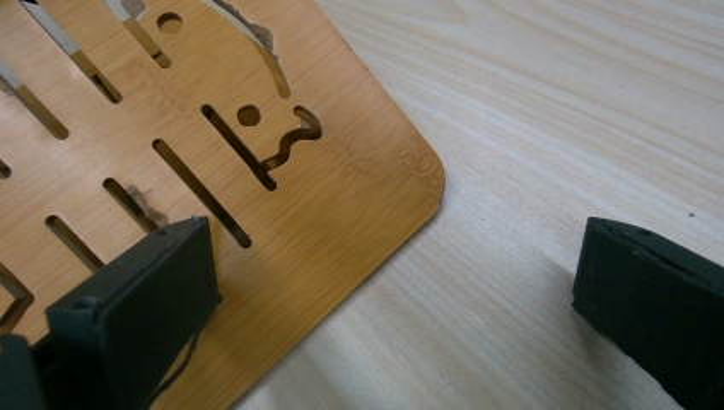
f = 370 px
I want to know how far the surface at (668, 132) is from the camera. 114 millimeters.
Tell me the distance between the surface at (683, 110) and the surface at (668, 132). 11 millimeters.
Ranking the surface at (659, 258) and the surface at (571, 166) by distance from the camera, which comes out farther? The surface at (571, 166).
what is distance of the surface at (683, 110) to the camera 117 millimeters.
between the surface at (627, 298) and the surface at (391, 281) which is further from camera The surface at (391, 281).
If I drew a straight line from the surface at (659, 258) to the surface at (627, 298), how long would it be? 10 millimeters.
